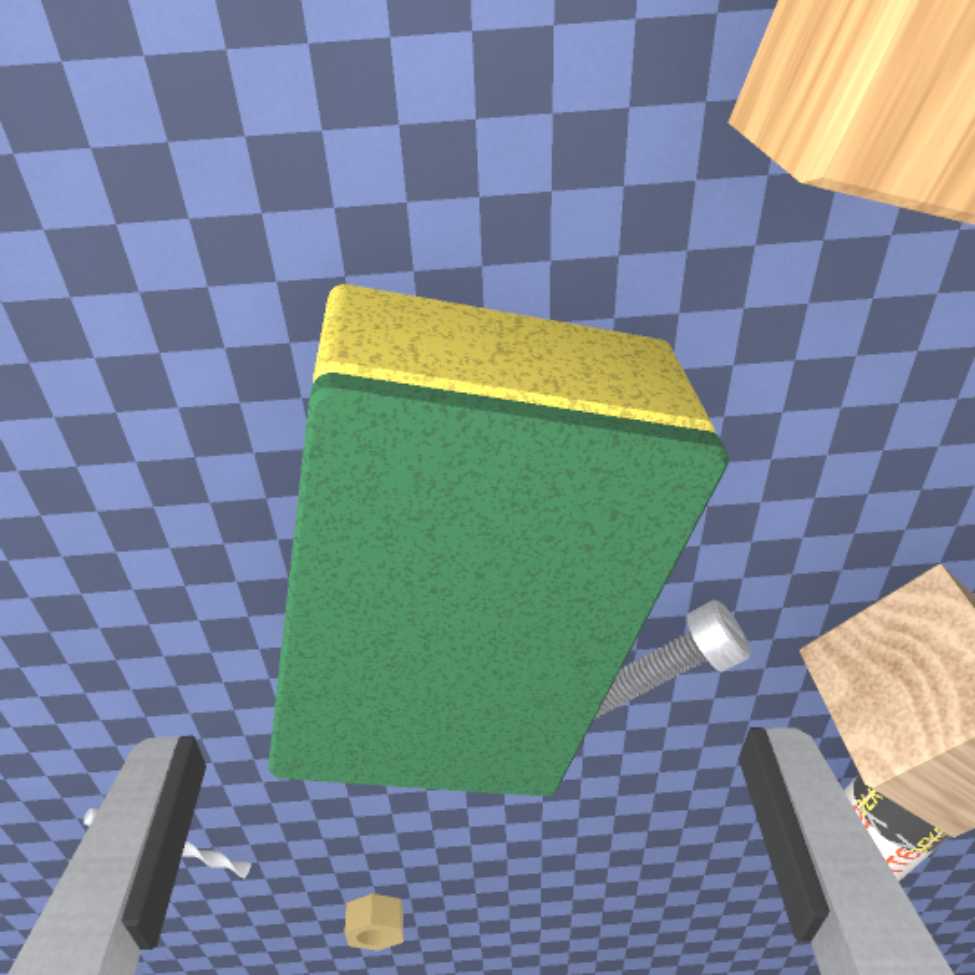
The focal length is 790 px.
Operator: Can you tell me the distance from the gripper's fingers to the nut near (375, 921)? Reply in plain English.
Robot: Looks like 198 millimetres.
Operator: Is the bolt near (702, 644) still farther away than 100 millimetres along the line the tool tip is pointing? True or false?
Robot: False
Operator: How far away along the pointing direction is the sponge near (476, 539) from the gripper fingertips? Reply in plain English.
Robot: About 30 millimetres.
